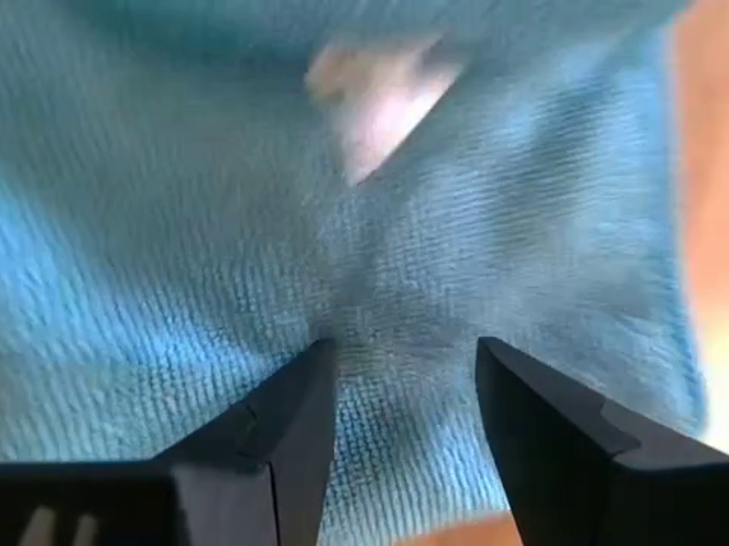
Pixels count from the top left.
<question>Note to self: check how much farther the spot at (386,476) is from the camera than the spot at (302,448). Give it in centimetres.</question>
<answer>Something like 4.4 cm.</answer>
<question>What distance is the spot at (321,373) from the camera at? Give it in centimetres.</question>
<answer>It's about 8.6 cm away.</answer>
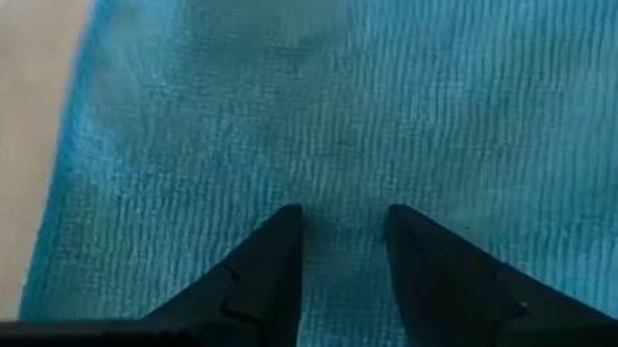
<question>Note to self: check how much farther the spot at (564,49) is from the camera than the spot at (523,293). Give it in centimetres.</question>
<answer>Something like 4.2 cm.</answer>
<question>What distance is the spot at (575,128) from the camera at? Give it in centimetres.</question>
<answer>It's about 10.7 cm away.</answer>
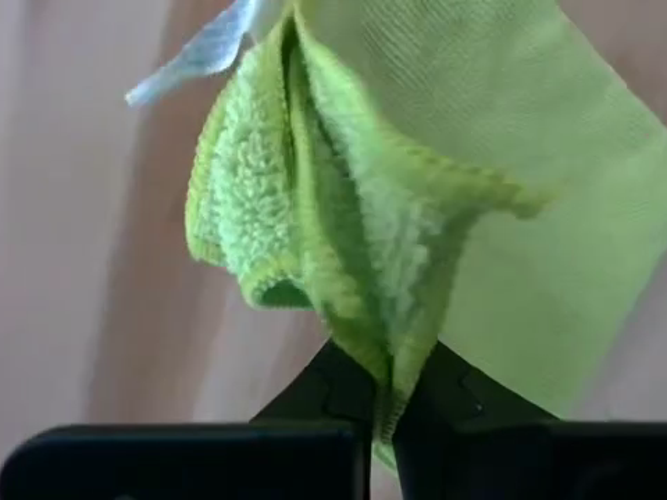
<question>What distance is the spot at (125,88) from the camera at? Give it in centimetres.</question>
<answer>It's about 15.1 cm away.</answer>
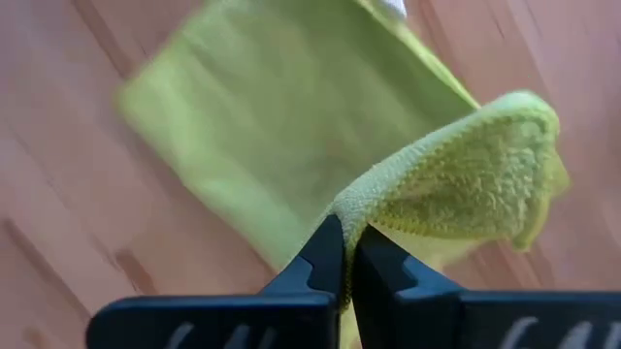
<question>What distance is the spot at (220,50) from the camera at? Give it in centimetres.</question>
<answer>It's about 16.2 cm away.</answer>
